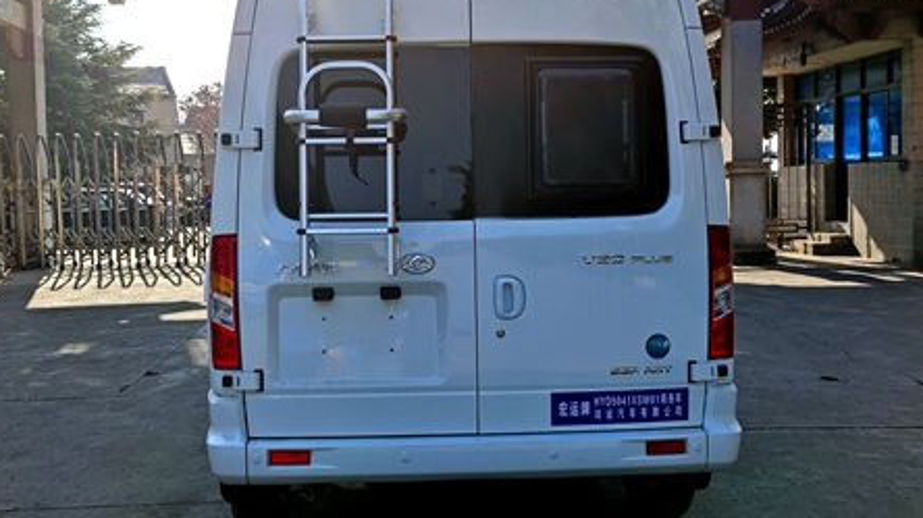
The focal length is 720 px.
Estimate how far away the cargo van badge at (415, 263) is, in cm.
262.0
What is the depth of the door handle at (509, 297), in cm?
262.6
